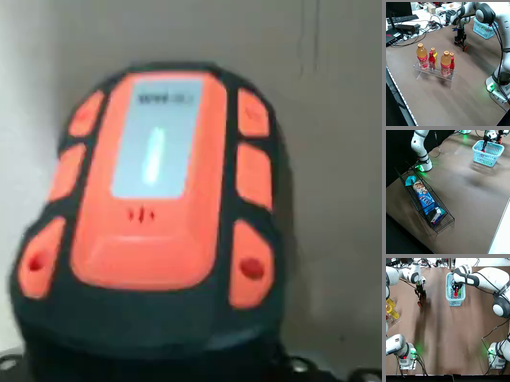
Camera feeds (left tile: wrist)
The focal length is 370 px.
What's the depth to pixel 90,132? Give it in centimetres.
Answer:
11
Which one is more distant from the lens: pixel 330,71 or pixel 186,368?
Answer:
pixel 330,71
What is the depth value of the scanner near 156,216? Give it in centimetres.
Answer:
9
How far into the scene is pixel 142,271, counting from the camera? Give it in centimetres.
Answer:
8
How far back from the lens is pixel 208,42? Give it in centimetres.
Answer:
14
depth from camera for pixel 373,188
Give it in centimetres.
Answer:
16
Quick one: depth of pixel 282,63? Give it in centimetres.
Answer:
14
